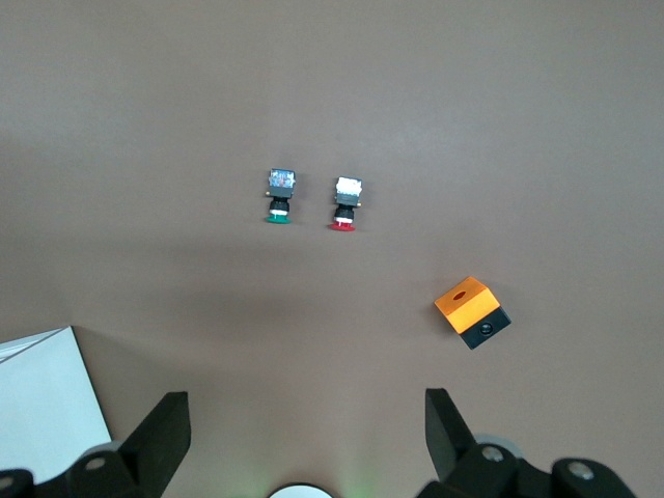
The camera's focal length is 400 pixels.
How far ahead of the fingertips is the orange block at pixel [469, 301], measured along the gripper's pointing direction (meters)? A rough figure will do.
Approximately 0.40 meters.
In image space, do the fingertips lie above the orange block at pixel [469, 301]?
No.
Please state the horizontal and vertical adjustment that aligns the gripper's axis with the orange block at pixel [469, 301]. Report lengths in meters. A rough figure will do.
Right by 0.20 meters / down by 0.06 meters.
